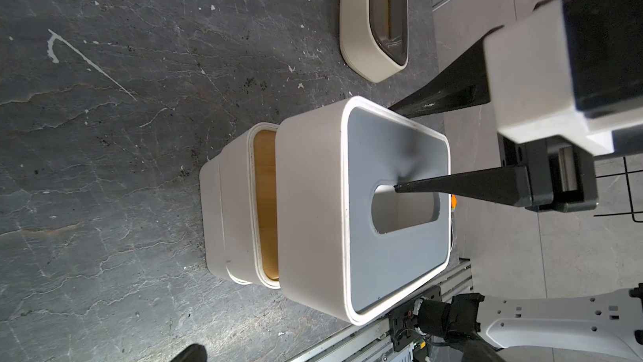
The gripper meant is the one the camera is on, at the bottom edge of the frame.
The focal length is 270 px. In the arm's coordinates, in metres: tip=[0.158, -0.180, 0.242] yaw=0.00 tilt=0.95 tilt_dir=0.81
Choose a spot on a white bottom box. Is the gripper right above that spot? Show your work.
White bottom box: at (212, 214)
Spot straight below the gripper: (173, 296)
Gap right in the image ≈ 0.019 m
Gap up in the image ≈ 0.073 m
Image right, in the arm's axes = (cos(yaw), sin(yaw)) = (cos(0.00), sin(0.00)) = (1.000, 0.000)
Image up, in the arm's axes = (-sin(yaw), cos(yaw)) = (0.000, 1.000)
Move = gap right * image right + gap up * image up = 0.019 * (1.000, 0.000) + 0.073 * (0.000, 1.000) = (0.019, 0.073) m
New position = tip + move = (0.158, -0.180) + (0.019, 0.073) = (0.177, -0.107) m
Distance to move = sqrt(0.019^2 + 0.073^2) = 0.075 m
Lined up (within 0.02 m)? 0.075 >= 0.02, so no
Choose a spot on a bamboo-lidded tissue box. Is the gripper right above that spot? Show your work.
Bamboo-lidded tissue box: at (237, 206)
Spot straight below the gripper: (173, 296)
Gap right in the image ≈ 0.018 m
Gap up in the image ≈ 0.073 m
Image right, in the arm's axes = (cos(yaw), sin(yaw)) = (cos(0.00), sin(0.00)) = (1.000, 0.000)
Image up, in the arm's axes = (-sin(yaw), cos(yaw)) = (0.000, 1.000)
Move = gap right * image right + gap up * image up = 0.018 * (1.000, 0.000) + 0.073 * (0.000, 1.000) = (0.018, 0.073) m
New position = tip + move = (0.158, -0.180) + (0.018, 0.073) = (0.176, -0.107) m
Distance to move = sqrt(0.018^2 + 0.073^2) = 0.075 m
Lined up (within 0.02 m)? 0.075 >= 0.02, so no
